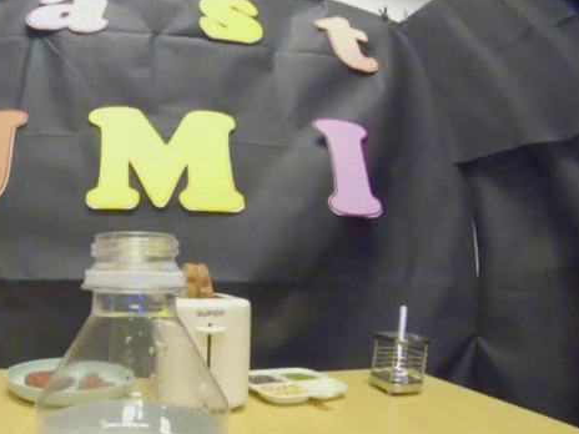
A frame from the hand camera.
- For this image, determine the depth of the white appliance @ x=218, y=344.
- About 47.6 centimeters.
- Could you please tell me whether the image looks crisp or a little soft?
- A little soft and grainy.
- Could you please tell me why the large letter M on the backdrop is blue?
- The large letter M is actually yellow, not blue.
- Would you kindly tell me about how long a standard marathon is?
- A standard marathon is about 42.2 kilometres, or roughly 26.2 miles, long.
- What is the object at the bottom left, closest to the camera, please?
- It is a clear, open-topped bottle or flask with a wide, sloping body.
